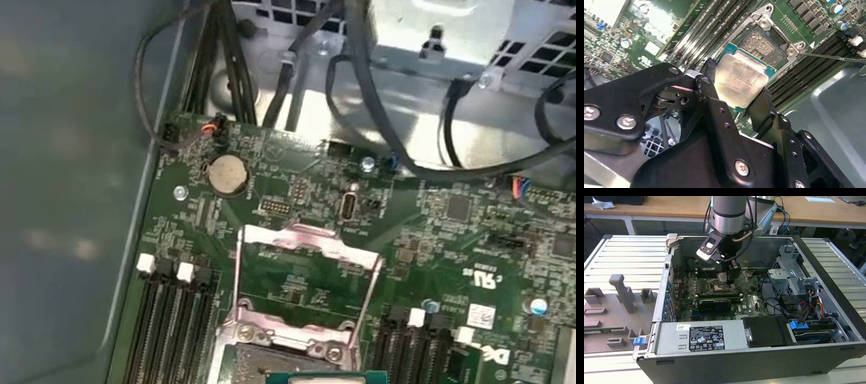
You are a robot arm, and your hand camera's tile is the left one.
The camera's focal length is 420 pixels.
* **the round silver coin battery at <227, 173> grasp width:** 0.02 meters
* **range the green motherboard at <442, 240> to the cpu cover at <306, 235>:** 0.07 meters
